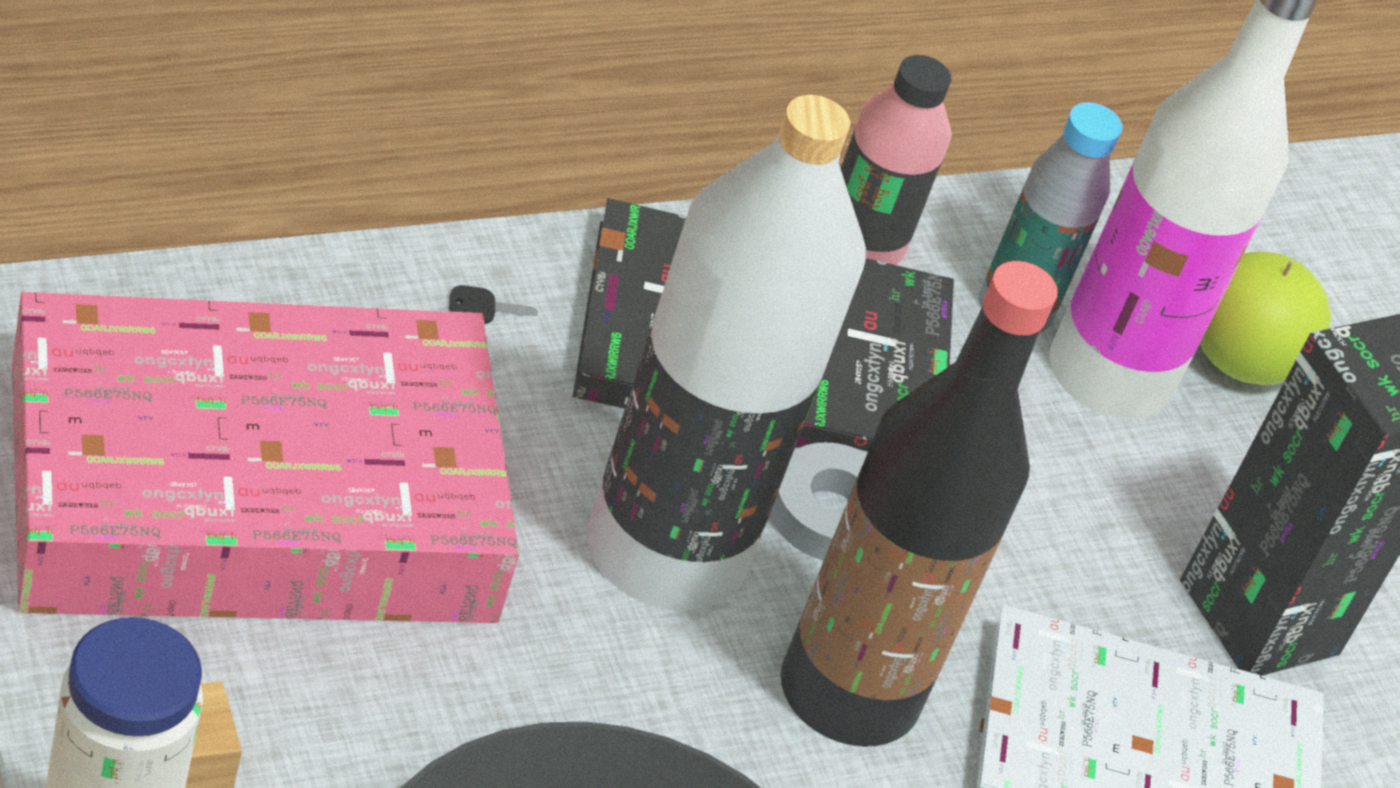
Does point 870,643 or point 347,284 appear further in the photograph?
point 347,284

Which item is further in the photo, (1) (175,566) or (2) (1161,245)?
(2) (1161,245)

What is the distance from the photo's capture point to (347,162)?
286.8cm

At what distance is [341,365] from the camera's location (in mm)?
1714

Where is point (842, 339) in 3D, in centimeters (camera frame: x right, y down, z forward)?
(8.0, -3.0, 186.6)

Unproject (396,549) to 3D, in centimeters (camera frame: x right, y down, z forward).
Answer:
(-14.9, 7.6, 164.0)

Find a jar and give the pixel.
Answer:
(127,708)

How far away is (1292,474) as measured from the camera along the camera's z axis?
1720 mm

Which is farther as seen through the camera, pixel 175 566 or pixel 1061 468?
pixel 1061 468

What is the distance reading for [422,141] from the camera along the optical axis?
2907mm

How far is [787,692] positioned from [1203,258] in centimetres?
33.8

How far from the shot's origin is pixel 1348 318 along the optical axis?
2007 mm

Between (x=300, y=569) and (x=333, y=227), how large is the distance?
1199mm

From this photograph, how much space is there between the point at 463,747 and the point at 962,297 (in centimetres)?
49.8

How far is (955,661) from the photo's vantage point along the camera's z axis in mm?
1751

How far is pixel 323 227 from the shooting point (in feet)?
9.214

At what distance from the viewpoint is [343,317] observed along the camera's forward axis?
1.737 m

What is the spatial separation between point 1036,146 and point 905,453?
1564mm
